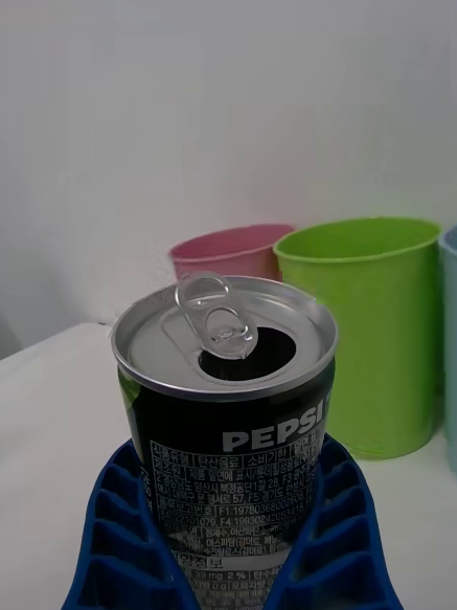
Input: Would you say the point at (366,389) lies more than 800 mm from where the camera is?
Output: No
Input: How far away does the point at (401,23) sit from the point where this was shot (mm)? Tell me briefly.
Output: The point at (401,23) sits about 396 mm away.
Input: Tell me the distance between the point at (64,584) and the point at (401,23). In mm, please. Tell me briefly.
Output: Roughly 611 mm.
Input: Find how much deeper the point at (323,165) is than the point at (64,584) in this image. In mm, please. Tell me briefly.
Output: 139 mm behind.
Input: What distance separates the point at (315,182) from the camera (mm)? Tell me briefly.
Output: It's 514 mm away.
